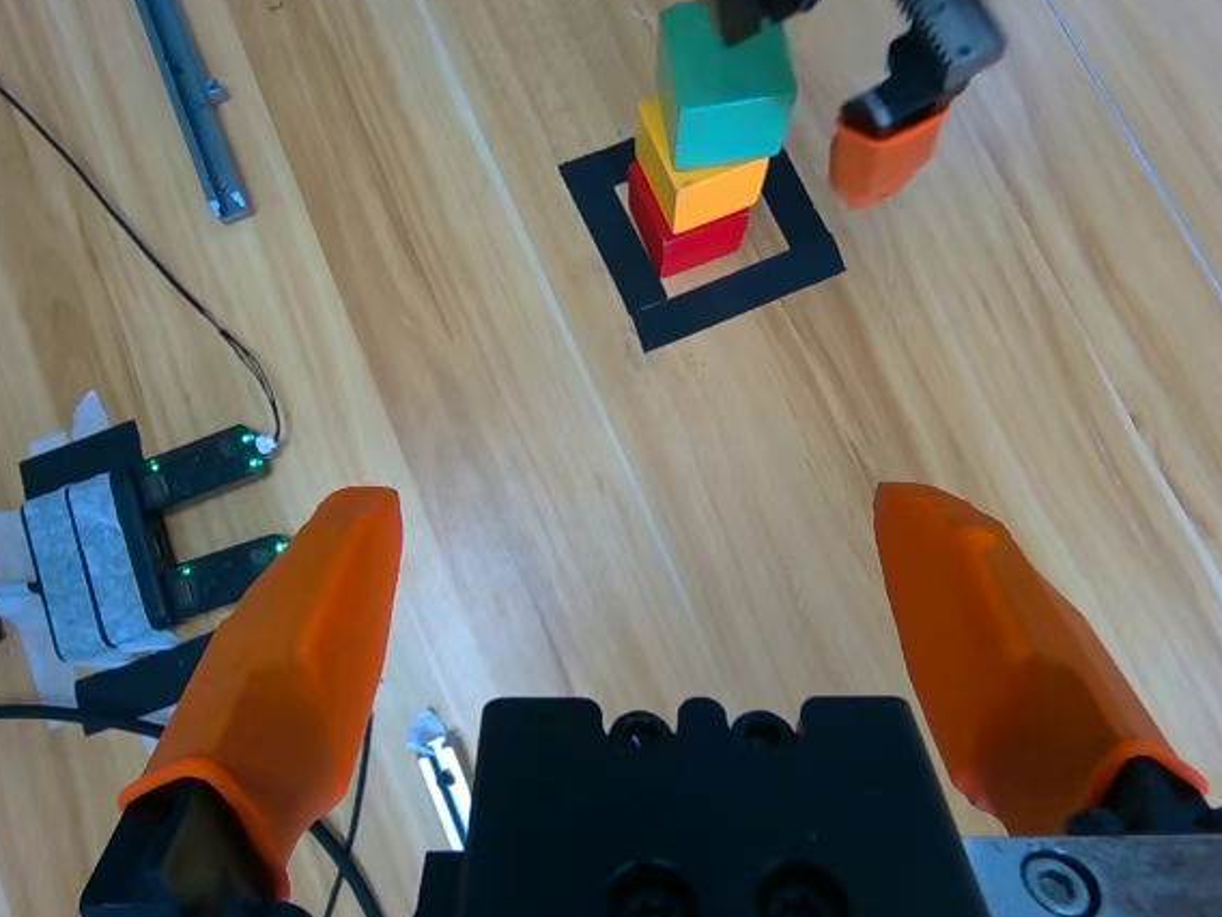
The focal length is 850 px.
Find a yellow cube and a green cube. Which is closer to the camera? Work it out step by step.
Yellow cube: pixel (695, 196), depth ≈ 32.8 cm
Green cube: pixel (728, 100), depth ≈ 27.6 cm
Depths: 27.6 < 32.8
Closer to the camera: green cube
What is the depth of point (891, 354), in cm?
38.7
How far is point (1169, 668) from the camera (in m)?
0.362
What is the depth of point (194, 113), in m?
0.397
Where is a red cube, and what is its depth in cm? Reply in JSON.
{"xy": [676, 255], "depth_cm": 37.4}
